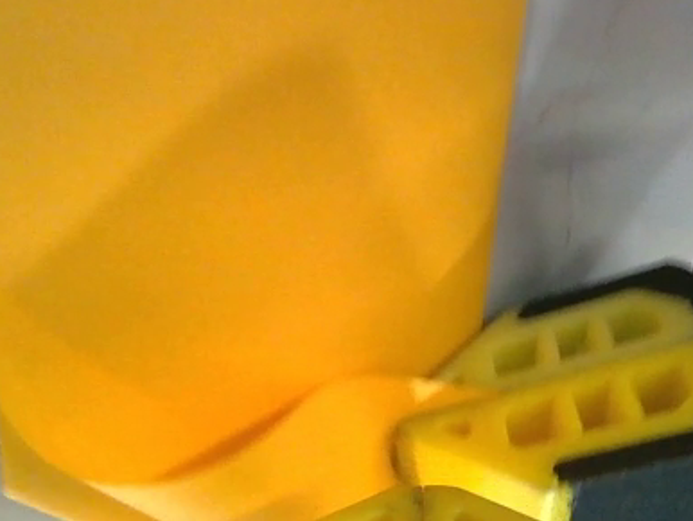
### How far back from the lens is the sheet at pixel <232, 103>?
Options: 2.7 cm | 5.3 cm | 10.4 cm | 1.4 cm
10.4 cm

### i need the depth for the surface at <385, 295>
Options: 53.5 cm | 26.9 cm | 13.5 cm
13.5 cm

### How far away does the surface at <9, 464> sit from the point where this was shot?
Options: 26.7 cm | 13.5 cm | 9.6 cm | 19.0 cm
9.6 cm

### Is it the surface at <254, 284> or the surface at <108, 11> that's closer to the camera?
Options: the surface at <108, 11> | the surface at <254, 284>
the surface at <108, 11>

### The sheet at pixel <232, 103> and the surface at <205, 221>: distance? Report lengths in centimetres.
1.8 cm

### What's the range from the camera to the surface at <205, 221>?
Options: 10.6 cm | 5.2 cm
10.6 cm

### What's the depth to the surface at <368, 13>?
Options: 11.7 cm | 5.7 cm | 2.8 cm
11.7 cm

